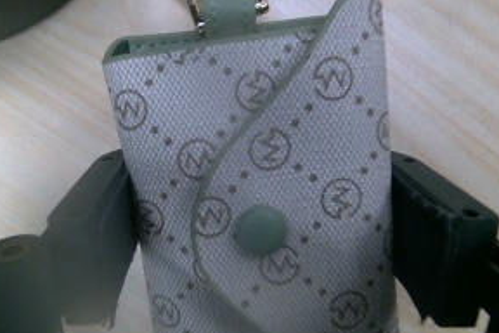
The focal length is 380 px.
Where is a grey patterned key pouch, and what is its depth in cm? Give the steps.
Pixel: (248, 103)
Opposite edges: (134, 183), (388, 171)
Size in the image = √((388 − 134)² + (183 − 171)²) = 254 px
Real size ≈ 5.3 cm
Depth = focal length × real size / size in the image = 380 × 5.3 / 254 = 7.9 cm
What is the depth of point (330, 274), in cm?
7.7
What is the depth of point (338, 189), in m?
0.075
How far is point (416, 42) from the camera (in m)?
0.113
